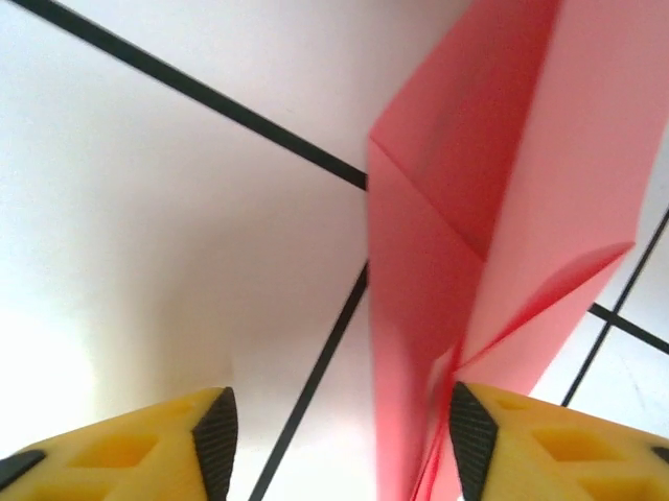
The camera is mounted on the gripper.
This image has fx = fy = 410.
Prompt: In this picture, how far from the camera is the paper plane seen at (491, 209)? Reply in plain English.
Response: I'd say 12.0 centimeters.

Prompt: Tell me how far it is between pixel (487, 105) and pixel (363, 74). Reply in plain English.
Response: Approximately 3.7 centimeters.

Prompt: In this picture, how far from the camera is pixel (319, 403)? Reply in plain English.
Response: 11.6 centimeters from the camera.

